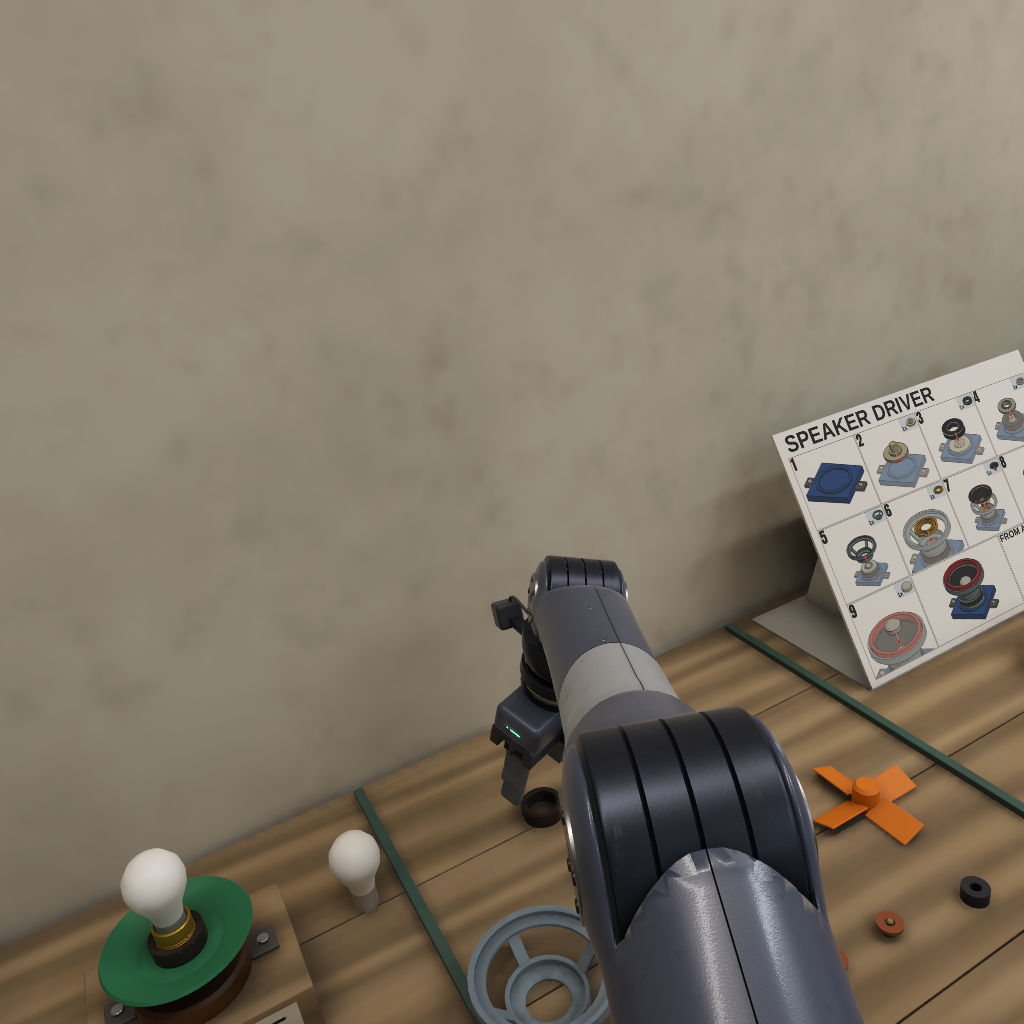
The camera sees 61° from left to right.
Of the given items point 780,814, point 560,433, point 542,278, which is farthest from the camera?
point 560,433

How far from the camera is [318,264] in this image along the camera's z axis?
0.747m

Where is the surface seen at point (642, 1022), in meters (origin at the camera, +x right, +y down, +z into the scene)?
(0.045, 0.175, 0.296)

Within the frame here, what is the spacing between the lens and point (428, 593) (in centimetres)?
90.1

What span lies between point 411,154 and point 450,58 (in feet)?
0.285

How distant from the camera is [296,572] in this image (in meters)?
0.826

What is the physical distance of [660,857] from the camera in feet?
1.048

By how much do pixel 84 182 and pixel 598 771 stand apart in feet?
1.931

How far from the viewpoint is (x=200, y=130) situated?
26.54 inches

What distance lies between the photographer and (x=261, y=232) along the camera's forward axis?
71.8 centimetres

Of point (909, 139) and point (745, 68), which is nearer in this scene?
point (745, 68)

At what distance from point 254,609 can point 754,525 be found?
0.623m

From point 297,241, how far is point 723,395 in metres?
0.517

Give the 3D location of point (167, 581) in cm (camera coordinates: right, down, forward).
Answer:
(-30.9, 6.2, 77.1)

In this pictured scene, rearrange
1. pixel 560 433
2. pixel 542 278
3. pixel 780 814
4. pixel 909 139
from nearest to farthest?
pixel 780 814
pixel 542 278
pixel 560 433
pixel 909 139

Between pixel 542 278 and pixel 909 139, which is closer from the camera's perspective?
pixel 542 278

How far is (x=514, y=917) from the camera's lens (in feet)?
2.298

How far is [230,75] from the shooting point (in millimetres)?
672

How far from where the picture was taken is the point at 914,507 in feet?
3.333

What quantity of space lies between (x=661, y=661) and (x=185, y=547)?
576 millimetres

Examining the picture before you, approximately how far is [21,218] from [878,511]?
2.929 ft

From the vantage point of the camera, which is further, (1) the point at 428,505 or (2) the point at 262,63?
(1) the point at 428,505

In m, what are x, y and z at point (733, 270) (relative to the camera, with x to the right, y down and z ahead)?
(0.246, -0.268, 0.956)
